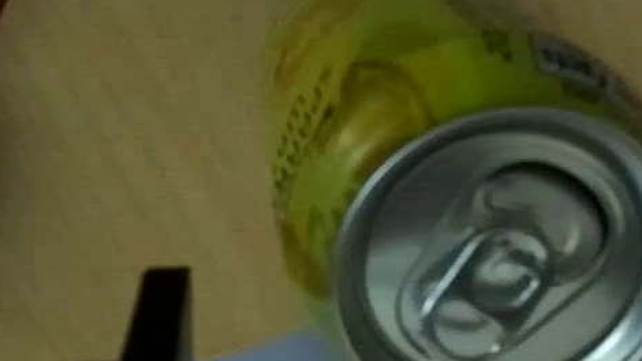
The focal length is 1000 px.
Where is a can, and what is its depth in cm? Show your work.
Position in the image: (478, 211)
Edge pixels: (330, 340), (580, 49)
Apparent size = √((580 - 330)² + (340 - 49)²) = 384 px
Physical size ≈ 5.7 cm
Distance = focal length · physical size / apparent size = 1000 · 5.7 / 384 = 14.8 cm
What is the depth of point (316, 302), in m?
0.148
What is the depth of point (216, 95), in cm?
25.9
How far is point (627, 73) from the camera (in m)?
0.265
